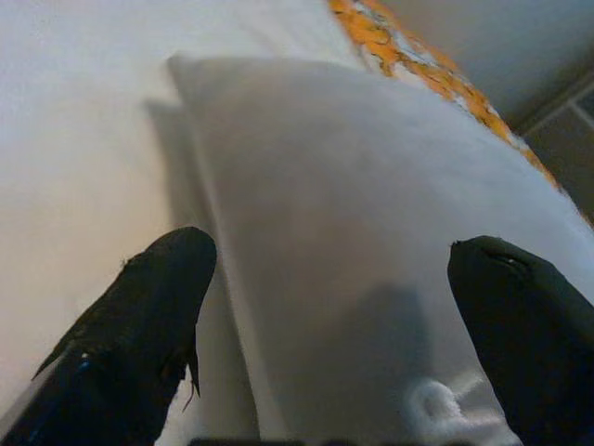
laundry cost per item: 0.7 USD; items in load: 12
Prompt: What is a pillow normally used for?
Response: Resting your head on.

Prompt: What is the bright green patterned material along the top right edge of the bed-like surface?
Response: The patterned material there is orange and white, not bright green.

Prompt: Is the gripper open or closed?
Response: It is open.

Prompt: When you look at this photo, can you tell me which of the two, the grey fabric at [371, 242] or the point at [95, 196], is positioned farther away from the camera that took it?
Response: The point at [95, 196].

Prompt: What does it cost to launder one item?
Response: Laundering one item costs 0.7 USD.

Prompt: Camera distance of the point at [160, 422]?
Response: ~0.072m.

Prompt: Distance between the point at [368, 194] and the grey fabric at [371, 242] please
Response: ~0.026m.

